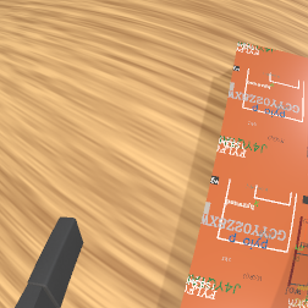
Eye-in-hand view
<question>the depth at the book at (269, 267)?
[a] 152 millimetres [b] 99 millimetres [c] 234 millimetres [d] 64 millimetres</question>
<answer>b</answer>
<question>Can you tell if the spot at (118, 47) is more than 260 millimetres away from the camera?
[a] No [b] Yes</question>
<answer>a</answer>
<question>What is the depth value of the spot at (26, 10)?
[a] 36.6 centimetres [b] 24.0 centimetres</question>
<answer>b</answer>
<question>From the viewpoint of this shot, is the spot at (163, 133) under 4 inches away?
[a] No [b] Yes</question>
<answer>a</answer>
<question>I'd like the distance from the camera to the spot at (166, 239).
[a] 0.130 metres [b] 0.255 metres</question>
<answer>a</answer>
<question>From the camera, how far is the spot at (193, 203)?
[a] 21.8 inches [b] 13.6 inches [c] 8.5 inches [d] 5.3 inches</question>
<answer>d</answer>
